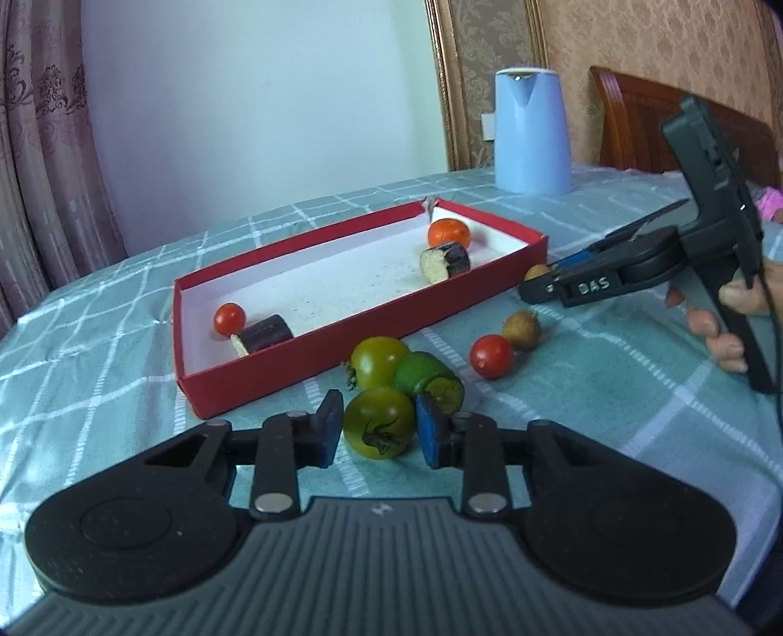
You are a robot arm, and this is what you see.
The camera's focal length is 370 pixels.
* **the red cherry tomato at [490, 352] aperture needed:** 1 inch.
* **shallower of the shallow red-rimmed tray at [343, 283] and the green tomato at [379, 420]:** The green tomato.
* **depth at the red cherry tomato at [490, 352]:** 8 inches.
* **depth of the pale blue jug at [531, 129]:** 21 inches.
